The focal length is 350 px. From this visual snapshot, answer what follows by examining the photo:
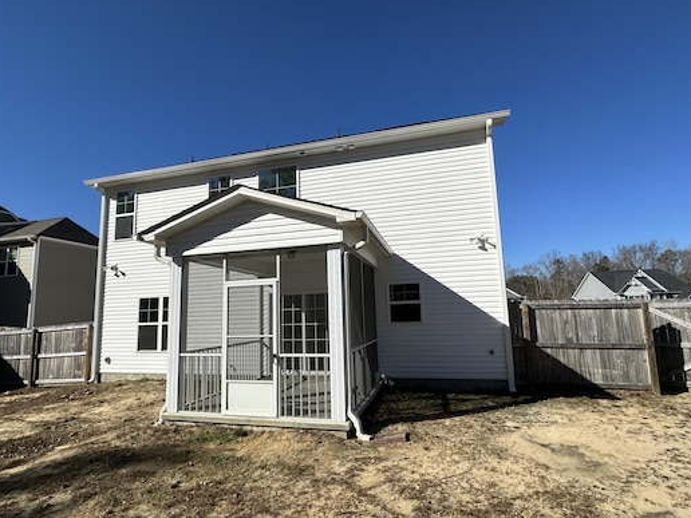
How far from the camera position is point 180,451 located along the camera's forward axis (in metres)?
4.67

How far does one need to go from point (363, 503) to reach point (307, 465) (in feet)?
3.70

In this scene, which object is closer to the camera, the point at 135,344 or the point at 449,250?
the point at 449,250

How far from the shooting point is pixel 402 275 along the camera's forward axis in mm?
8366

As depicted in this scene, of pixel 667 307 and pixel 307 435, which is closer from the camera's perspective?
pixel 307 435

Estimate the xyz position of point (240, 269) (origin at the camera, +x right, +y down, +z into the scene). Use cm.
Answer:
(-243, 26, 809)

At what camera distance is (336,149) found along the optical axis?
908 centimetres

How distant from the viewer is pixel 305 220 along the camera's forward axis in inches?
221

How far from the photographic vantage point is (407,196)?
8.62 m

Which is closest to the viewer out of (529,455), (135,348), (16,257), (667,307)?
(529,455)

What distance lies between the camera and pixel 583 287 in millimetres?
38997

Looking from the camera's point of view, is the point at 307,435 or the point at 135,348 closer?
the point at 307,435

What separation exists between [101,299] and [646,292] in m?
40.5

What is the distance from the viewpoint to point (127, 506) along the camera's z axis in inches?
131

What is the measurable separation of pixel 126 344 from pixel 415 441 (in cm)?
901

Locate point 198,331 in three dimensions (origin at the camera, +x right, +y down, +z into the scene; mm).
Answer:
(-3336, 1658, 7898)

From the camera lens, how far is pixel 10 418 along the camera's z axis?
6.74m

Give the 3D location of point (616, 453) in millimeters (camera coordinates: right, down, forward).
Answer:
(3385, 2430, 4273)

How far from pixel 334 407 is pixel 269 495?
1852 mm

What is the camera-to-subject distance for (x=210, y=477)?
3.91m

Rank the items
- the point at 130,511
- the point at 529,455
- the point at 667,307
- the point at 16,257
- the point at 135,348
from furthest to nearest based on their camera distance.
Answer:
the point at 16,257
the point at 135,348
the point at 667,307
the point at 529,455
the point at 130,511

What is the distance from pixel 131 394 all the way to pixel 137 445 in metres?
4.00

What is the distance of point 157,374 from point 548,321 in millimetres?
10249
